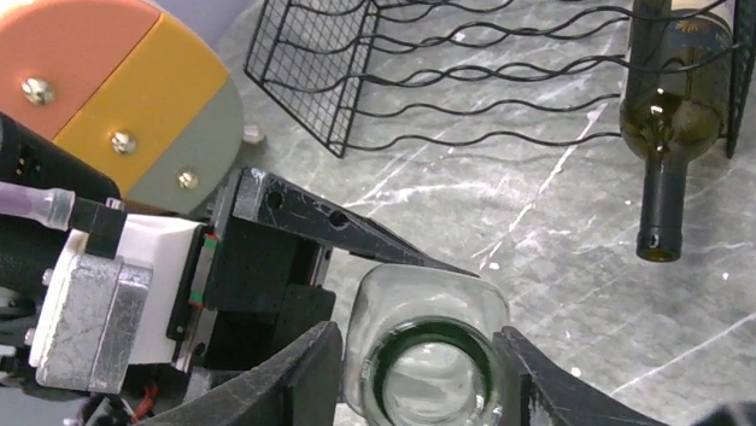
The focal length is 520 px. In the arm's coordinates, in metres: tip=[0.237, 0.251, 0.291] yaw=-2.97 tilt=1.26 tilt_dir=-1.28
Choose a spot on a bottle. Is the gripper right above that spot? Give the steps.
Bottle: at (674, 104)
Going straight down, the gripper lands at: (561, 420)
Gap right in the image ≈ 0.107 m
Gap up in the image ≈ 0.206 m
Image right, in the arm's axes = (cos(yaw), sin(yaw)) = (cos(-2.97), sin(-2.97)) = (-0.985, -0.171)
Image up, in the arm's axes = (-sin(yaw), cos(yaw)) = (0.171, -0.985)
Move = gap right × image right + gap up × image up = 0.107 × (-0.985, -0.171) + 0.206 × (0.171, -0.985) = (-0.070, -0.221) m
Goal = tip + move = (0.237, 0.251) + (-0.070, -0.221) = (0.167, 0.030) m
Distance to move = √((-0.070)² + (-0.221)²) = 0.232 m
Lined up (within 0.02 m)? 0.232 ≥ 0.02, so no
